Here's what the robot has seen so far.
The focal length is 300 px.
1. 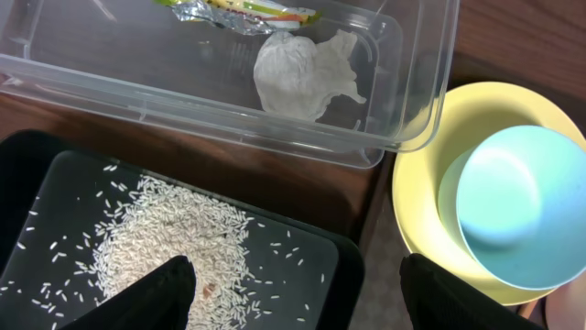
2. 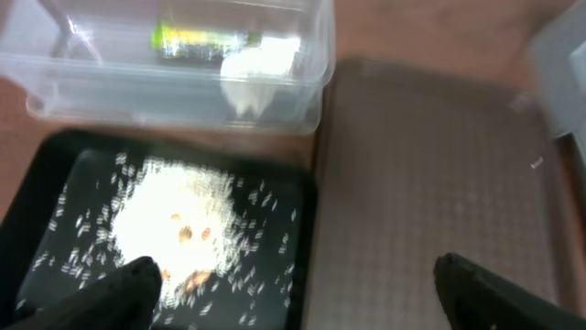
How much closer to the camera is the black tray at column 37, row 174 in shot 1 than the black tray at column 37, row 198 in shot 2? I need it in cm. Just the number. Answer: 4.9
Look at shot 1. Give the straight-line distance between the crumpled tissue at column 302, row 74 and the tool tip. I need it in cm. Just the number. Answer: 16.4
